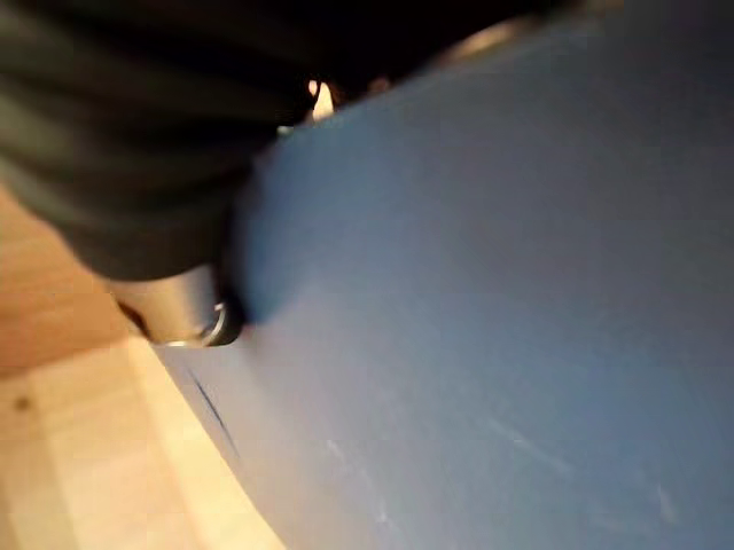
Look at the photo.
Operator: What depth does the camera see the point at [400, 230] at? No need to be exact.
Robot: Approximately 5 cm
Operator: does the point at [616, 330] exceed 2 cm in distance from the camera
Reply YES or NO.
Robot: YES
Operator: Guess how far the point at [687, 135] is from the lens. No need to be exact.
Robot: Approximately 3 cm
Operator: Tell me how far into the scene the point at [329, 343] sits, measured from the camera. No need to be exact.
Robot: Approximately 7 cm
